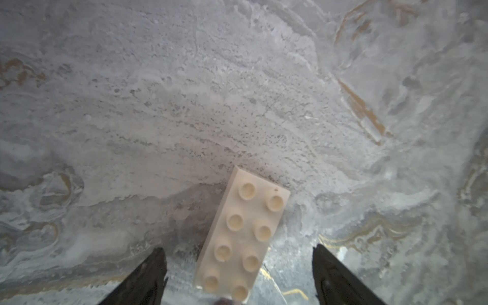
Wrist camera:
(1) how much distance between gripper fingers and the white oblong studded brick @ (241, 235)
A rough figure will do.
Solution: About 1cm
